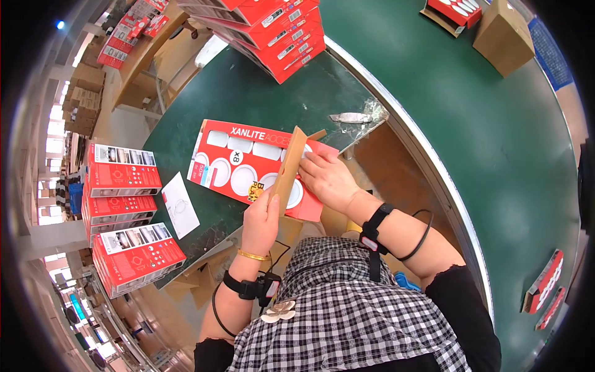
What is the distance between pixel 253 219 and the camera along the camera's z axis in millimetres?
306

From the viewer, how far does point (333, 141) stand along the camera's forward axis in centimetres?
45.5

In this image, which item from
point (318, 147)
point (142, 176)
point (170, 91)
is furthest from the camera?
point (170, 91)

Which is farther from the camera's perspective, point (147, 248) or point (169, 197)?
point (169, 197)

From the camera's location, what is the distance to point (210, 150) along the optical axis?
1.518 ft

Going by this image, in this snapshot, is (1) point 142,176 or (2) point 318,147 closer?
(2) point 318,147

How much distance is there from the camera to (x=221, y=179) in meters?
0.445

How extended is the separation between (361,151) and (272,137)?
890 millimetres

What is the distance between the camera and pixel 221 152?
0.456 meters

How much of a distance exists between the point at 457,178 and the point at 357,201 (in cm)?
37.0

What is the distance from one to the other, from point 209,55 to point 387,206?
3.830ft

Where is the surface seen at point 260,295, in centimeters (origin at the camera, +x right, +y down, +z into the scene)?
(-8.1, 20.3, 30.8)

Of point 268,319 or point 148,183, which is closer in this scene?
point 268,319

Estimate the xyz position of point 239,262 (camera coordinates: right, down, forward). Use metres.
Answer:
(-0.112, 0.129, 0.296)

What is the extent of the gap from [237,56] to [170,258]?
73.8 cm

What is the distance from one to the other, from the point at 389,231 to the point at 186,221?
0.606 metres

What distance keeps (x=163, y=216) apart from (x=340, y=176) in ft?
2.203

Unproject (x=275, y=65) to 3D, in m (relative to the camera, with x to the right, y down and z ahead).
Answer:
(-0.070, -0.289, 0.386)

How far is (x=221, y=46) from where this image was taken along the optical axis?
2.568 feet

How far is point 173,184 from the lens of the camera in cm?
56.9

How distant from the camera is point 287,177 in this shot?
0.368 metres

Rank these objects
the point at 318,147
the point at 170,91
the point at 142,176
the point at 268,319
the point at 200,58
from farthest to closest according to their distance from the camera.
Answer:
the point at 170,91, the point at 200,58, the point at 142,176, the point at 318,147, the point at 268,319

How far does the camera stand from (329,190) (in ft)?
1.135
